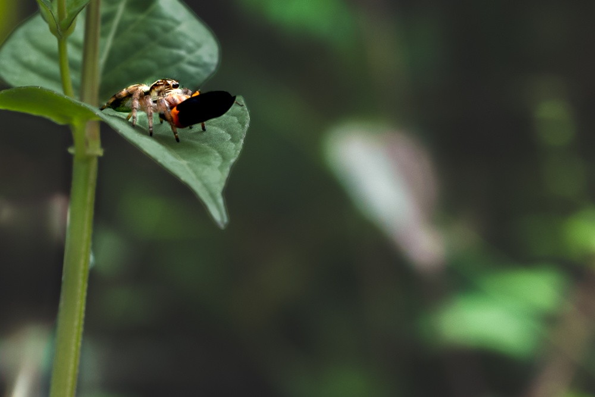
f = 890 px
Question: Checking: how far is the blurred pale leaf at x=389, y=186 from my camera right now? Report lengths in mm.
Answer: 212 millimetres

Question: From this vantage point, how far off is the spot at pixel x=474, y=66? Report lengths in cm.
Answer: 27.6 centimetres

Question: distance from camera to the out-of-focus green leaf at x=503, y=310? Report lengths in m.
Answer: 0.198 metres

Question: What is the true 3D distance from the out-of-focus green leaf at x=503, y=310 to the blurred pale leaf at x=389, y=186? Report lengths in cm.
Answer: 3.9 centimetres

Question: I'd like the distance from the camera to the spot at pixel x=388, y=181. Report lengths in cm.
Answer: 21.4 centimetres

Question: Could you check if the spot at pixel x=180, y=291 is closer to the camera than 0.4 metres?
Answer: yes

